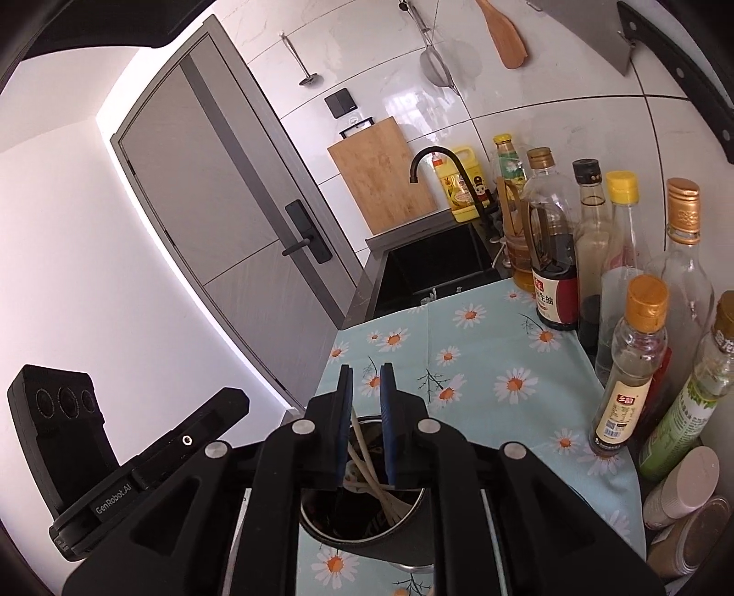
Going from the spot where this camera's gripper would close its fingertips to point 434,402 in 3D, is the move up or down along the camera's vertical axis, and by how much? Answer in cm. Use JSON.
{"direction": "down", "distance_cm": 10.4}

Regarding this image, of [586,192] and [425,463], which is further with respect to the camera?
[586,192]

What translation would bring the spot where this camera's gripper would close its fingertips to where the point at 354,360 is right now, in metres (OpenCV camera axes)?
(-0.020, 0.074, 0.425)

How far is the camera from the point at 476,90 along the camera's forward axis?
1.697 feet

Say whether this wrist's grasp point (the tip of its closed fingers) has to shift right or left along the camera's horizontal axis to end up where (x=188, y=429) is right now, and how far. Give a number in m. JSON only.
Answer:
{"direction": "left", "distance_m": 0.090}

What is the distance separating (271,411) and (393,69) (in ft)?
6.38

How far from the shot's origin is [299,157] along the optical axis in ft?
3.03

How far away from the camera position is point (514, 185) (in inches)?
14.75

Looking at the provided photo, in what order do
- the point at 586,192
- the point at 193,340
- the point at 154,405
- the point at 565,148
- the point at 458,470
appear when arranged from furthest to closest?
the point at 193,340 > the point at 154,405 > the point at 565,148 > the point at 586,192 > the point at 458,470

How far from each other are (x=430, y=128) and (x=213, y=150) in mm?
880

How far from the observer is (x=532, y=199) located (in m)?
0.29

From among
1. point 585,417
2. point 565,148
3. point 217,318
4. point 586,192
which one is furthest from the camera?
point 217,318

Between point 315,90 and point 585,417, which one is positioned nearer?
point 585,417

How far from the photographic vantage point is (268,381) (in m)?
1.70

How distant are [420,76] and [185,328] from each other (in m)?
1.58

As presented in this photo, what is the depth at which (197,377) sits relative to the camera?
130.4cm

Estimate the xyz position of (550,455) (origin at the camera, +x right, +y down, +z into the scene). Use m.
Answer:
(0.205, 0.166, 0.226)

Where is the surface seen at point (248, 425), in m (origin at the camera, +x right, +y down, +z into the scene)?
(-0.706, 0.738, 1.512)

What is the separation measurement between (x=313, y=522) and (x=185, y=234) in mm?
1458

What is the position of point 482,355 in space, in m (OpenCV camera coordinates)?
(0.183, 0.079, 0.405)

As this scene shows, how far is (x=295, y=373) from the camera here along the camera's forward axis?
1.61 meters

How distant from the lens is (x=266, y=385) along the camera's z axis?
1730 millimetres

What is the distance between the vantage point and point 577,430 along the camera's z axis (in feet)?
0.75

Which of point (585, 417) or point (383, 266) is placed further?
point (383, 266)

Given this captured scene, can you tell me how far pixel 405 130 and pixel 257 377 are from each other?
1.60m

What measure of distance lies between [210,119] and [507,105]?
1.10 meters

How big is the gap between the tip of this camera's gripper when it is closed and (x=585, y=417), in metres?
0.29
